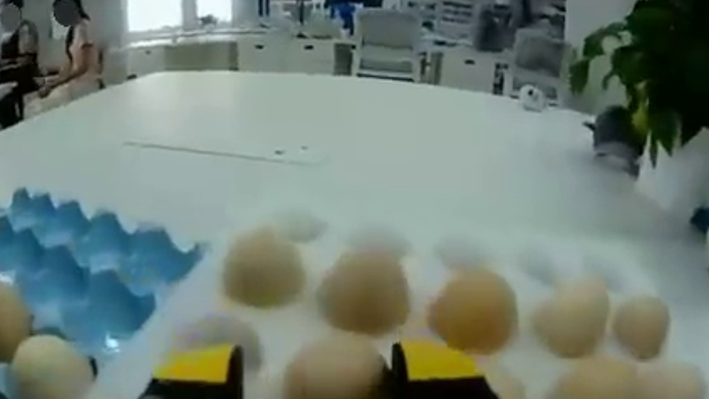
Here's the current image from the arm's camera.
Q: The location of the tan egg near (x=263, y=262): how do I move the blue egg tray near (x=91, y=279) there, using the camera's left/right, up/down and forward/back?
a. 4.1 inches to the left / 0.7 inches up / 0.1 inches back
b. 4.1 inches to the right / 0.7 inches up / 0.1 inches back
A: b
Q: For grasp planning: is the width of the tan egg less than 2 inches?
a. Yes
b. No
A: a
